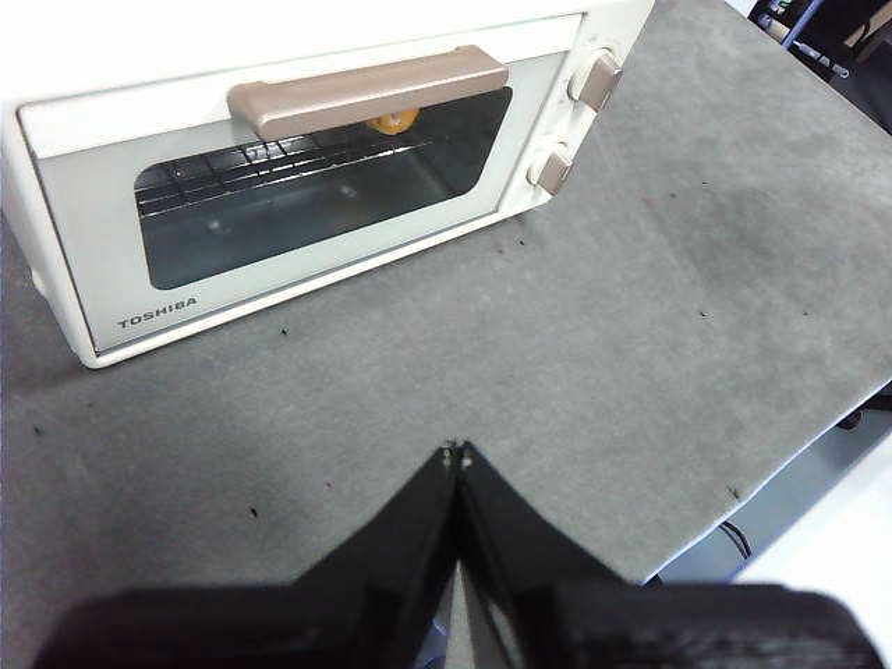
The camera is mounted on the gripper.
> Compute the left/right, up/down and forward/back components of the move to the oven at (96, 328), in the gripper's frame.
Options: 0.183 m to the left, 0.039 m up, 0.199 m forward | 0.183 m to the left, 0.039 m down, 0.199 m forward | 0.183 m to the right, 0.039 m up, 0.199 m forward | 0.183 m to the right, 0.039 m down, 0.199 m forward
0.183 m to the left, 0.039 m down, 0.199 m forward
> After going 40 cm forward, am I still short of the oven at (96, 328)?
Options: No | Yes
No
